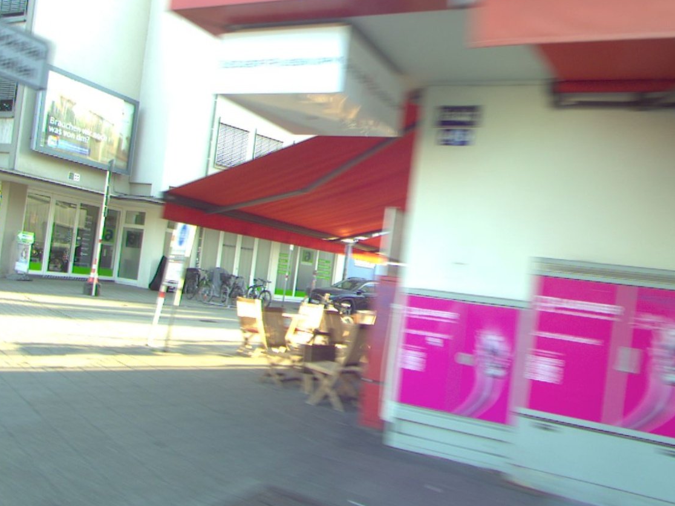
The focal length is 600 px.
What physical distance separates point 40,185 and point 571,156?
18.9 m

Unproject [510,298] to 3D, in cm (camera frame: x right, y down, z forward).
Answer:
(153, 38, 516)

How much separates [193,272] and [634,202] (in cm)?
2063

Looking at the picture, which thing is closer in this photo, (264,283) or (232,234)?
(232,234)

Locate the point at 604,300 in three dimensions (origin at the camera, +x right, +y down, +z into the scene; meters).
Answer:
(2.00, 0.34, 4.29)

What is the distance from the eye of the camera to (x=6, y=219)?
20.4m

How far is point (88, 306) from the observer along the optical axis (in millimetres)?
16774

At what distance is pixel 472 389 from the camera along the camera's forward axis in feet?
15.9

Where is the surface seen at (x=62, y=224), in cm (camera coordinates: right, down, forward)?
(-1142, -109, 2627)

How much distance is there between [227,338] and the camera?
13.2m

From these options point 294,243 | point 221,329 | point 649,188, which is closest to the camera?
point 649,188

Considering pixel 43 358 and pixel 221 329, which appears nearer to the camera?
pixel 43 358

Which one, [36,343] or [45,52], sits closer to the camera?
[45,52]

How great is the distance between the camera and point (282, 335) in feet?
26.3

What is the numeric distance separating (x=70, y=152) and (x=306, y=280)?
35.7 feet

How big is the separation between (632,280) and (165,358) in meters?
6.90

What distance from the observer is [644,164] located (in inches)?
186

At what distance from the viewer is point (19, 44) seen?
392 centimetres

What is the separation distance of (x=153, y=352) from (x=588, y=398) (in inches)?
280

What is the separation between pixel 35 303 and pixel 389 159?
461 inches

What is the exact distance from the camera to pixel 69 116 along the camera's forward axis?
2158 centimetres

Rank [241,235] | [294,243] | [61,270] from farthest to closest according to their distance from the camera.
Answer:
[61,270]
[294,243]
[241,235]

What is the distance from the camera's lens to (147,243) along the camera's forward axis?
77.3ft
